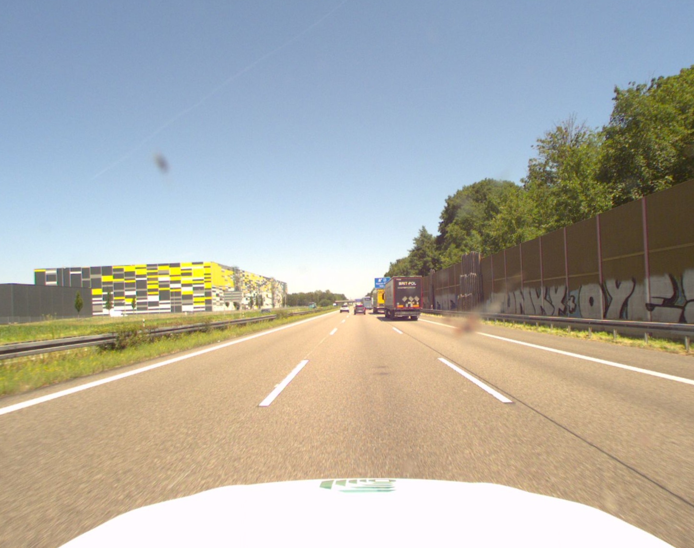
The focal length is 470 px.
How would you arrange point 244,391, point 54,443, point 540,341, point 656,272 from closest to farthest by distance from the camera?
point 54,443
point 244,391
point 540,341
point 656,272

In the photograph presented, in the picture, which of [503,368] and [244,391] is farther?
[503,368]

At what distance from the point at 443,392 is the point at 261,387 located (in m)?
3.36

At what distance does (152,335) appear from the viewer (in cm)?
1733

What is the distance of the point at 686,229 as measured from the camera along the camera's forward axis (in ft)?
59.9

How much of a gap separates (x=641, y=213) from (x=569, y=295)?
8414mm

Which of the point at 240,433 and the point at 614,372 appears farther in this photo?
the point at 614,372

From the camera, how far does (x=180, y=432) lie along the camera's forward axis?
569 centimetres

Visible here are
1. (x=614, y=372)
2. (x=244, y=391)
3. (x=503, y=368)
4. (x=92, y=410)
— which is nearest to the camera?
(x=92, y=410)

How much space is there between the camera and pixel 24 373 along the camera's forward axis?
34.0 feet

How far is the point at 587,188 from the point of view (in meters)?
30.2

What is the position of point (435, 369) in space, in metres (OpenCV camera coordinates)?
(2.07, 2.20, 10.82)

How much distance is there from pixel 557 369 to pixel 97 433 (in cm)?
899

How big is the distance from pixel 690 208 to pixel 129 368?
20.3 m

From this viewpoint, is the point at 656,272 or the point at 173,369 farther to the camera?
the point at 656,272

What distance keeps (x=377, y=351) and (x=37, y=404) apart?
982cm

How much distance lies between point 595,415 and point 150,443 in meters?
5.57

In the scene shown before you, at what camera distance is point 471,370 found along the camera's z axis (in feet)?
33.7

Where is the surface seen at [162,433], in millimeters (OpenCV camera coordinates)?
(-2272, 1945, 5706)

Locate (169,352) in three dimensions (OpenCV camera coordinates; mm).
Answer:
(-6165, 2719, 16246)

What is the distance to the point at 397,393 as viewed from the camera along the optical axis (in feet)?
26.0

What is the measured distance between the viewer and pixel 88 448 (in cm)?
511

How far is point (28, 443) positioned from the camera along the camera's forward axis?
5383 mm
